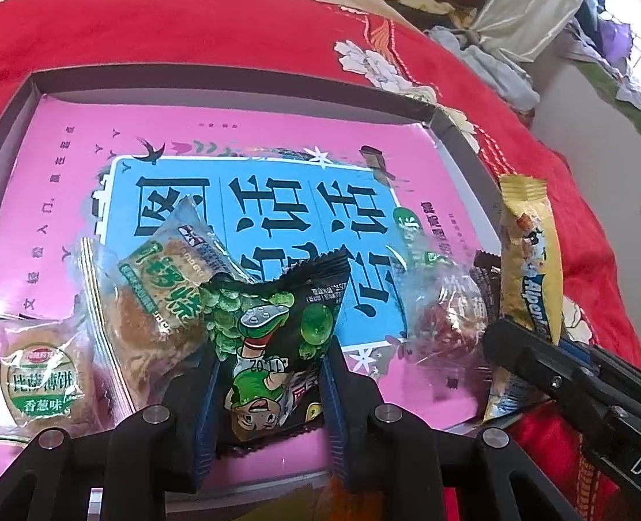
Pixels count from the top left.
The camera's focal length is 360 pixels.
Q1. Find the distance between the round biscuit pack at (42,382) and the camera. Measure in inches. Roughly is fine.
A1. 3 inches

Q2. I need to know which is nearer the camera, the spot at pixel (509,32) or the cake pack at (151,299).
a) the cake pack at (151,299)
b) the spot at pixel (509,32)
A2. a)

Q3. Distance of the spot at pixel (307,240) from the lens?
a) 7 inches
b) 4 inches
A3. a)

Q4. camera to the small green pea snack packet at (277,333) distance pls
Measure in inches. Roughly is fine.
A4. 4 inches

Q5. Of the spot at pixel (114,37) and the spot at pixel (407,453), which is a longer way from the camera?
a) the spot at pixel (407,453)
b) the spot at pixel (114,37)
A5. b)

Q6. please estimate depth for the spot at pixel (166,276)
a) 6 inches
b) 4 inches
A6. b)

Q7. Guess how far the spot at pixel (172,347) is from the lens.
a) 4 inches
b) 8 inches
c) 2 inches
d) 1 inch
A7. a)

